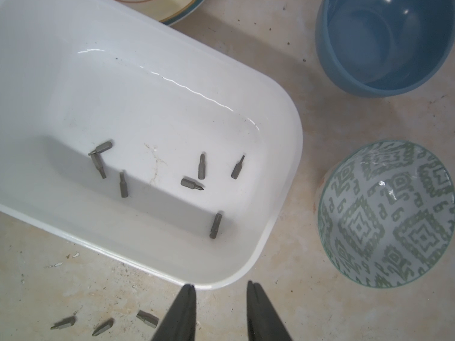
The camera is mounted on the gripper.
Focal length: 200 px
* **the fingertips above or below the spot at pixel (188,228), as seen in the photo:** below
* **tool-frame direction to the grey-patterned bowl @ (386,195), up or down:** down
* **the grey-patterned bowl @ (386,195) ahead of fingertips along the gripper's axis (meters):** 0.115
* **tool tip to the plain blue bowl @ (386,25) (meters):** 0.272
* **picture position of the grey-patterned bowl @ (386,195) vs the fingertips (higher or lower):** higher
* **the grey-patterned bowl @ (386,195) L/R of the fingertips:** right
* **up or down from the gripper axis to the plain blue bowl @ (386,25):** up
